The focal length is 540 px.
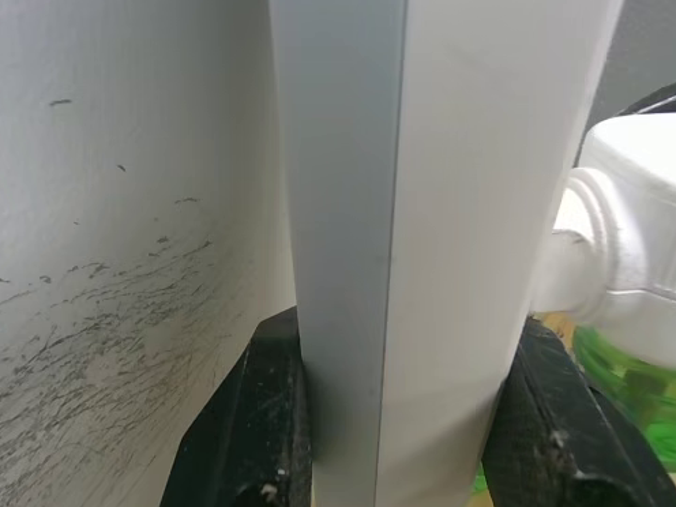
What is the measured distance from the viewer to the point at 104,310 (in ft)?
0.333

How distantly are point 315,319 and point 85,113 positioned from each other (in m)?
0.051

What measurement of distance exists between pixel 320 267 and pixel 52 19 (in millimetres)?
53

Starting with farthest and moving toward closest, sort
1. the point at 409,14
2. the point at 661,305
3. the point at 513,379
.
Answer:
the point at 661,305 > the point at 513,379 > the point at 409,14

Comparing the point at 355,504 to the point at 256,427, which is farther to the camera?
the point at 355,504

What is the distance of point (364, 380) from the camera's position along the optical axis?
6.9 cm

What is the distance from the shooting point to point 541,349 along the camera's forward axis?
7.2 centimetres

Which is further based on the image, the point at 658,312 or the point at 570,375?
the point at 658,312

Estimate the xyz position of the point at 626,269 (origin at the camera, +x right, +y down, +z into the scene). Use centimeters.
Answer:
(5.1, 0.3, 9.5)

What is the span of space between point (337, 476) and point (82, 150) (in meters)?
0.065

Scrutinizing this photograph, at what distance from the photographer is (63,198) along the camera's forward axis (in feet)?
0.286

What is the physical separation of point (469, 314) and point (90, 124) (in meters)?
0.066

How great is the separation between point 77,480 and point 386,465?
0.071 metres

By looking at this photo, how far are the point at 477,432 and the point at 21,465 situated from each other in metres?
0.080

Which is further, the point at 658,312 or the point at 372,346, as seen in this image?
the point at 658,312

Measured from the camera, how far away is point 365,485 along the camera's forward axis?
82 mm

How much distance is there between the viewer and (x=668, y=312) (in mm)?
96

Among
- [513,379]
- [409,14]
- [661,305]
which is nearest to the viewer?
[409,14]

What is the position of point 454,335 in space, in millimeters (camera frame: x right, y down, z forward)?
(14, 10, 64)

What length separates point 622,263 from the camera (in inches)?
3.74

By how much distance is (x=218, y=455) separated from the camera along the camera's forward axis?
0.200ft

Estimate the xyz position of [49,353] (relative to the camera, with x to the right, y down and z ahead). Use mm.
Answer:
(-50, 17, 94)

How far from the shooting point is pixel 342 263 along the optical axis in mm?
61
